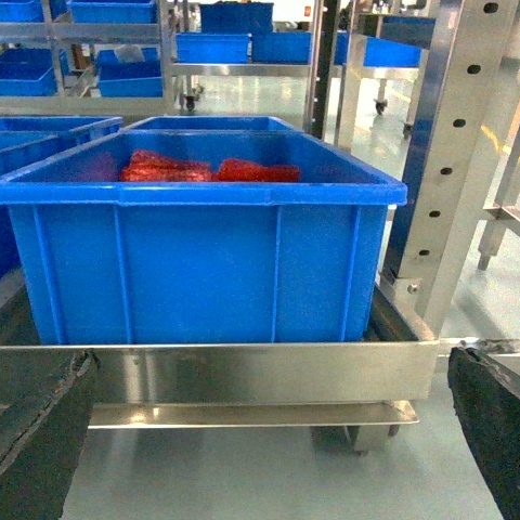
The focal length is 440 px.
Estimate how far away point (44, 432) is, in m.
0.077
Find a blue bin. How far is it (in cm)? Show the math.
Location: (131, 262)
Opposite edges: (16, 237), (380, 237)
Apparent span = 380 - 16 = 364 px
Actual span ≈ 31.1 cm
Depth = focal length × actual span / apparent span = 440 × 31.1 / 364 = 37.6 cm
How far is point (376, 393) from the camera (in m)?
0.427
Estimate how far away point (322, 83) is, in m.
1.011
